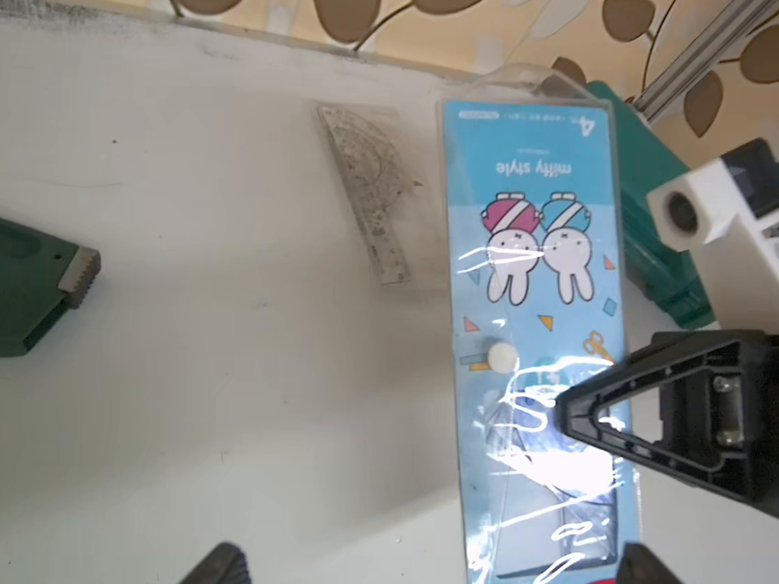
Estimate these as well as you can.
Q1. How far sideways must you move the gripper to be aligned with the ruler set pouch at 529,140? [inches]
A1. right by 1.7

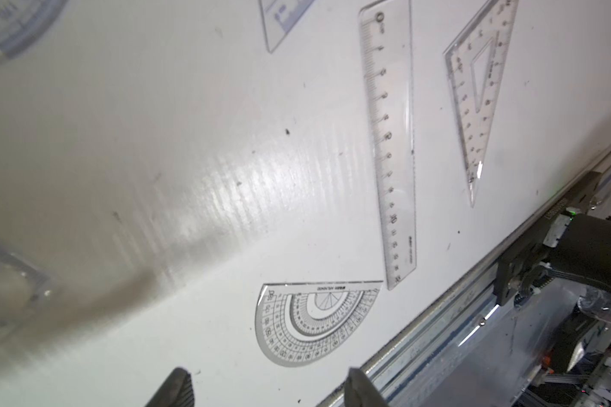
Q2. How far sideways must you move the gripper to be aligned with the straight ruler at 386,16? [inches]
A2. right by 2.0

